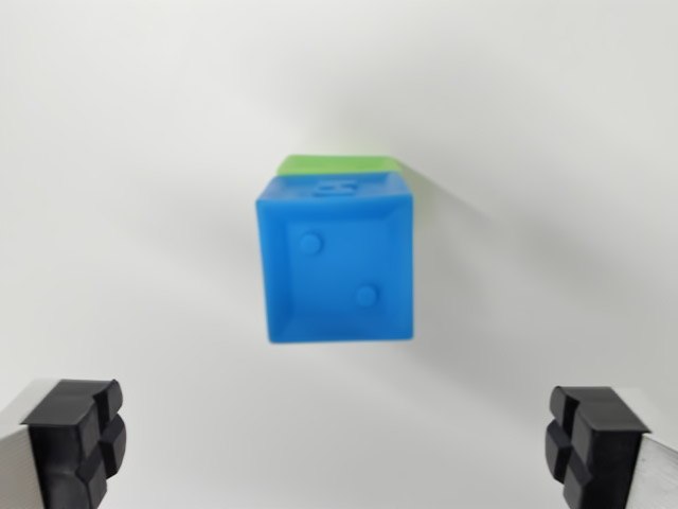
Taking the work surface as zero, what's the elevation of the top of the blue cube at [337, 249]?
About 12.1 centimeters.
